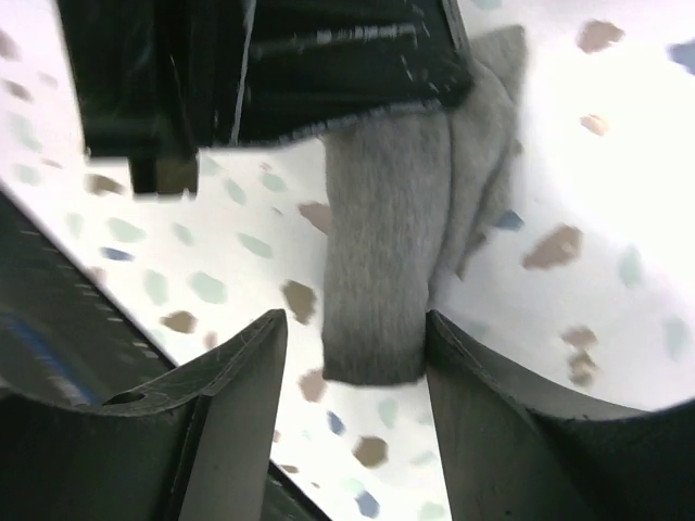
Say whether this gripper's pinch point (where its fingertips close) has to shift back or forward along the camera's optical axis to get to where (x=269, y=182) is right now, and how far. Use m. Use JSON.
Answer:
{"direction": "forward", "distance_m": 0.022}

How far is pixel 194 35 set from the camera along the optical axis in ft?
0.218

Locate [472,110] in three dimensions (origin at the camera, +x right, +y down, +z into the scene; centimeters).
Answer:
(3.5, -4.7, 12.7)

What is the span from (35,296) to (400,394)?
207 millimetres

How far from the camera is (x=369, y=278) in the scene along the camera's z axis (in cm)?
12.9

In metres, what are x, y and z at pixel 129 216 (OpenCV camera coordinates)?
(-0.107, -0.024, 0.200)

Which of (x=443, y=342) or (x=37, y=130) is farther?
(x=37, y=130)

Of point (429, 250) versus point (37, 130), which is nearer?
point (429, 250)

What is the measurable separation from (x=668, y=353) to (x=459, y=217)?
0.279 ft

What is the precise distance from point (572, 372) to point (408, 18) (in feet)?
0.427

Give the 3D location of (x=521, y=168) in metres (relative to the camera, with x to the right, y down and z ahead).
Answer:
(0.055, -0.033, 0.141)

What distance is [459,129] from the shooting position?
0.424 ft

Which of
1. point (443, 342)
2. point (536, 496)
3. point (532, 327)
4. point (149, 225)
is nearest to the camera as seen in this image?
point (536, 496)

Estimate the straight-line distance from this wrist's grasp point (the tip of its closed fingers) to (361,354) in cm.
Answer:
1.7

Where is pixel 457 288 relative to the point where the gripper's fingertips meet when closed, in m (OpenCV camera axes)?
(0.039, -0.010, 0.010)

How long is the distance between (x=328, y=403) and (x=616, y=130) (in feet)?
0.503

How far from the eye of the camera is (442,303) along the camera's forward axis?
16.3cm

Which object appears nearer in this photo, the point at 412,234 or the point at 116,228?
the point at 412,234

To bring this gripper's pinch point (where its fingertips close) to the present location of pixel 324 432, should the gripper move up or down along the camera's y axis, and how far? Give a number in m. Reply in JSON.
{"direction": "down", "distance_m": 0.060}

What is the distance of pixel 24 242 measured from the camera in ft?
0.741

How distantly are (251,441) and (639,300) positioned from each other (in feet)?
0.423

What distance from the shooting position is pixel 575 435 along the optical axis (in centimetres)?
4.6

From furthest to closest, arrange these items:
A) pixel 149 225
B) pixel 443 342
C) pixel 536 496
1. pixel 149 225
2. pixel 443 342
3. pixel 536 496

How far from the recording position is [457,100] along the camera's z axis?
0.124 m

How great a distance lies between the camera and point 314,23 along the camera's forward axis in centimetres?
8.6

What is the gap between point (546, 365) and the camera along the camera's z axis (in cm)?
15.7

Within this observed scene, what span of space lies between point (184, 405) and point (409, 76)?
9.2 centimetres
